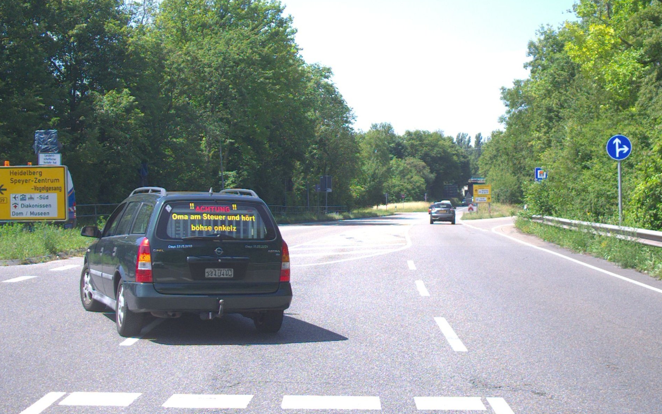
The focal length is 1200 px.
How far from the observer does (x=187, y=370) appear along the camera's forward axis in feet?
32.4

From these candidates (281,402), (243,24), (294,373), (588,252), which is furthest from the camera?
(243,24)

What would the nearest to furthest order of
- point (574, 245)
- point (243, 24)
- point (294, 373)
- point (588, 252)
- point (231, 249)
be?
point (294, 373), point (231, 249), point (588, 252), point (574, 245), point (243, 24)

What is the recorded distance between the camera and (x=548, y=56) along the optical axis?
6795 cm

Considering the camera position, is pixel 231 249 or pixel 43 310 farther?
pixel 43 310

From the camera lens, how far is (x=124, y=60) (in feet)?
206

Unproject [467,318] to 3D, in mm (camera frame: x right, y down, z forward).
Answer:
(1598, 1296, 14067)

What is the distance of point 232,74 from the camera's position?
243ft

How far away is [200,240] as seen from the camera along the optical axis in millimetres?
11666

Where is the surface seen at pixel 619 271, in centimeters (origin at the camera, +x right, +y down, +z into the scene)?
(543, 120, 2269)

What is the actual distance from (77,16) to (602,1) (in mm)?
25852

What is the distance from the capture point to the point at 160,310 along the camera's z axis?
1114 centimetres

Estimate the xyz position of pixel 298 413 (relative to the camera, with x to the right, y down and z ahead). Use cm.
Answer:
(-22, 139, 817)

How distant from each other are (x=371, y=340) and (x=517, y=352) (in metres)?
1.52

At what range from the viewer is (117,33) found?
61.9 m

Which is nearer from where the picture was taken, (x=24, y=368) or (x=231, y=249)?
(x=24, y=368)

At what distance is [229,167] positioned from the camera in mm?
76302

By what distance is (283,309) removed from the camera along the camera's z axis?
11479 mm

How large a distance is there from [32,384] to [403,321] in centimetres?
566

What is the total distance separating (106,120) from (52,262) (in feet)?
136

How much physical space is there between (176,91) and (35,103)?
1862 cm

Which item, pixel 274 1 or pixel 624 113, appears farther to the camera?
pixel 274 1

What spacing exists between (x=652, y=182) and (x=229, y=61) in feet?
143
